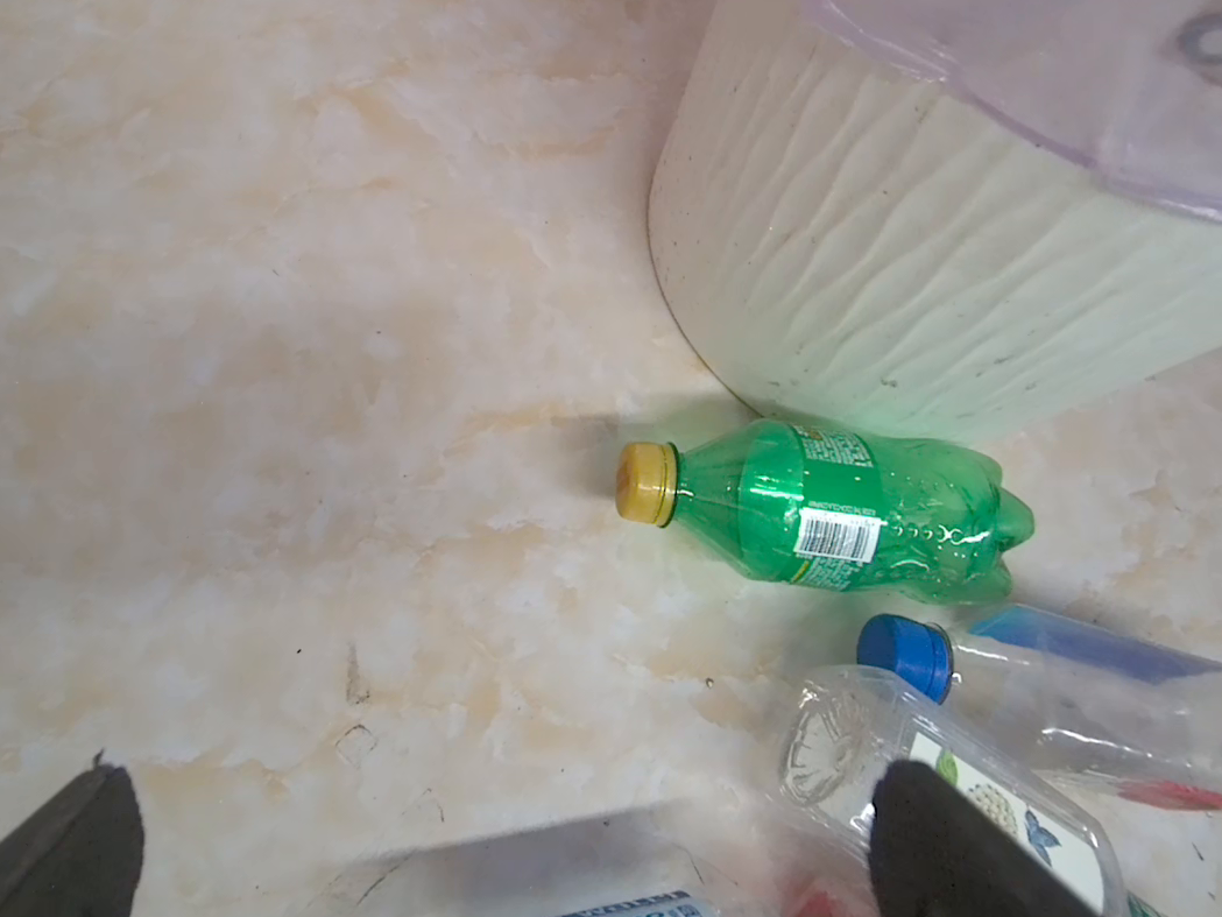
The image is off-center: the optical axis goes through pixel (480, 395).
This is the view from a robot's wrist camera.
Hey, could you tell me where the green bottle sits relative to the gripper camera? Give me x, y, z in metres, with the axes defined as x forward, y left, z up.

(0.295, -0.123, -0.049)

